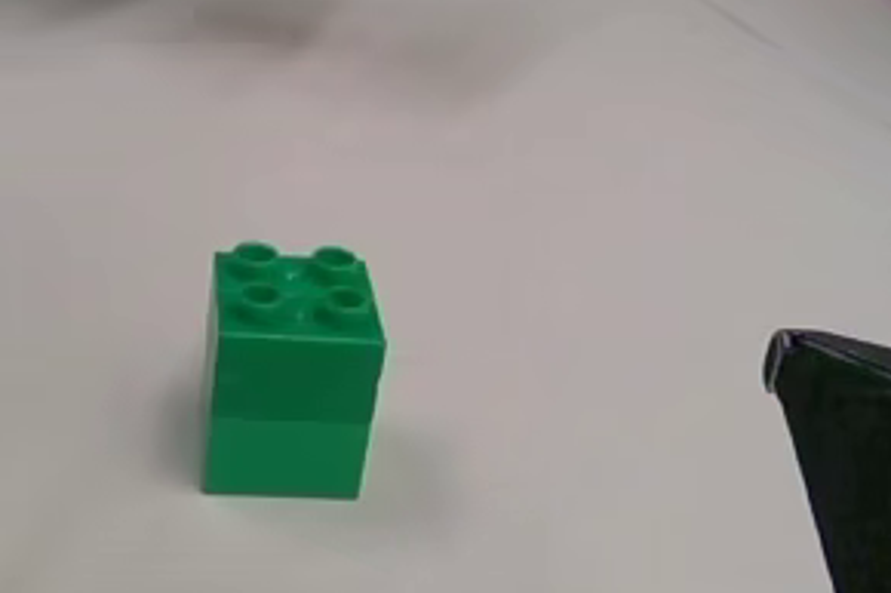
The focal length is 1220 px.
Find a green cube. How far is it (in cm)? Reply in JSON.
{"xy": [296, 321], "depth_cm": 22.4}
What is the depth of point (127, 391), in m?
0.264
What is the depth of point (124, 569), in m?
0.220
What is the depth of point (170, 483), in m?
0.242
